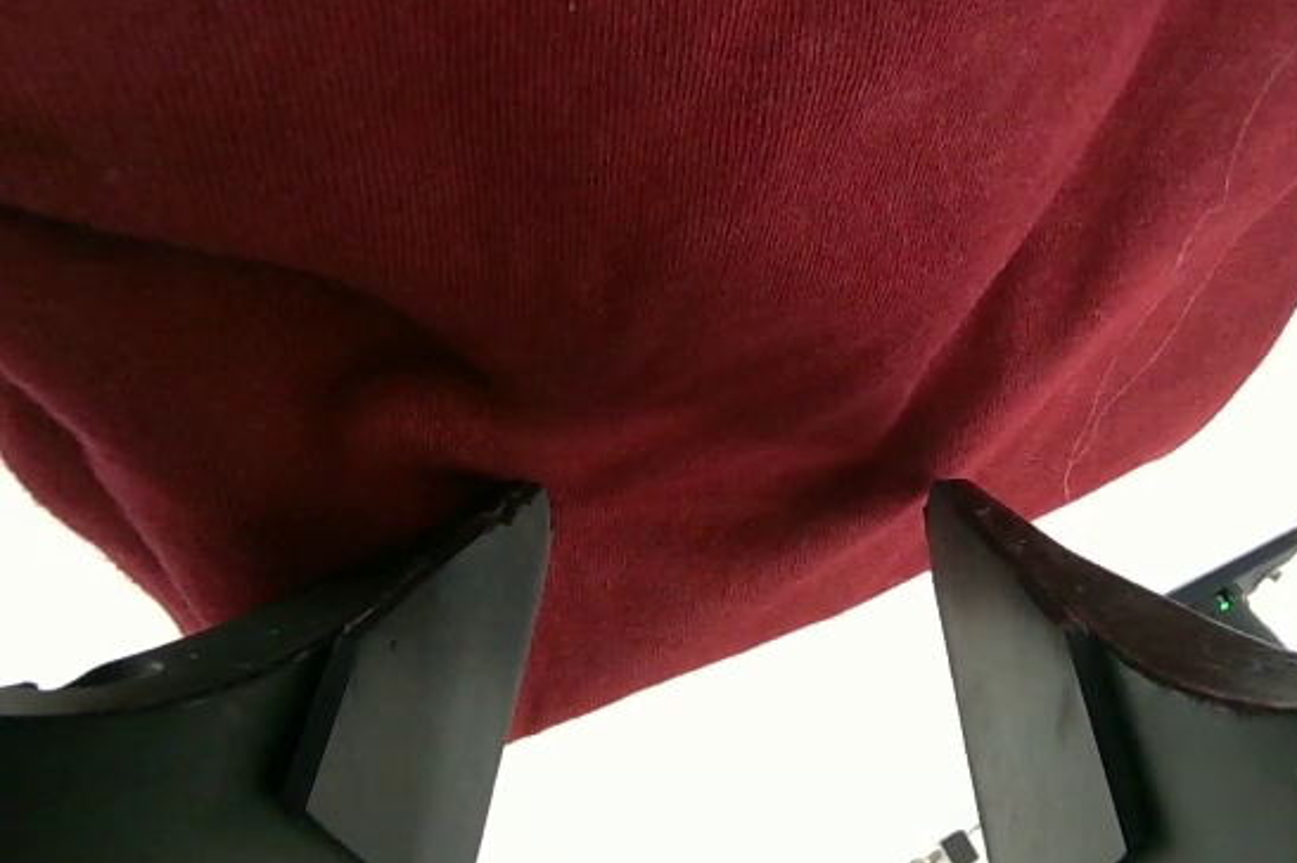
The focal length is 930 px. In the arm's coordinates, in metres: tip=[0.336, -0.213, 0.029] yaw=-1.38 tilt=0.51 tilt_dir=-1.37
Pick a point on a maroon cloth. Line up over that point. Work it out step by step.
Maroon cloth: pixel (712, 114)
Where the gripper would land: (729, 489)
Gap right in the picture: about -0.001 m
Gap up in the picture: about 0.075 m
Picture right, in the arm's axes = (cos(yaw), sin(yaw)) = (cos(-1.38), sin(-1.38)) = (0.190, -0.982)
Picture up, in the arm's axes = (-sin(yaw), cos(yaw)) = (0.982, 0.190)
Move = gap right * picture right + gap up * picture up = -0.001 * (0.190, -0.982) + 0.075 * (0.982, 0.190) = (0.073, 0.015) m
Goal = tip + move = (0.336, -0.213) + (0.073, 0.015) = (0.409, -0.198) m
Length of the move = sqrt(0.073^2 + 0.015^2) = 0.075 m
Already lined up (within 0.02 m)? 0.075 >= 0.02, so no
